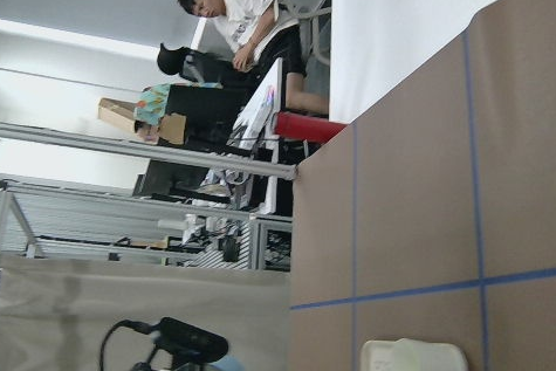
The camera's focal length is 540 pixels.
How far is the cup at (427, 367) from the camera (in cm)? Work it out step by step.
Physical size ≈ 9.9 cm
Edge pixels: (392, 367), (464, 367)
Apparent size = 464 - 392 = 72 px
Distance = focal length · physical size / apparent size = 540 · 9.9 / 72 = 74.2 cm
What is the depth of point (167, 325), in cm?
60.7
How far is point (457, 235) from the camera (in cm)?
82.4
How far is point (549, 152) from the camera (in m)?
0.667
